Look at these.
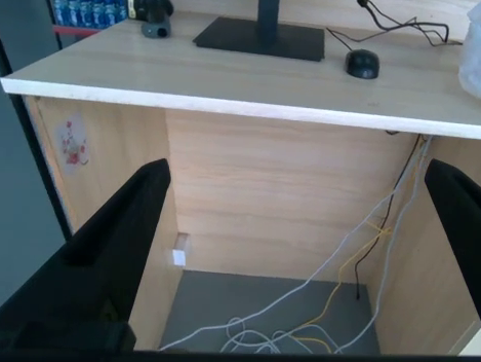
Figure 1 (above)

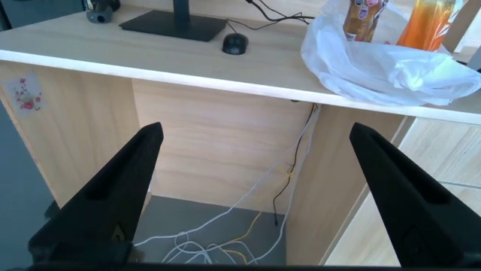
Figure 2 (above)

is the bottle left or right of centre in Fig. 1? left
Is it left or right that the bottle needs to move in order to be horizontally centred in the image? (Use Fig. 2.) left
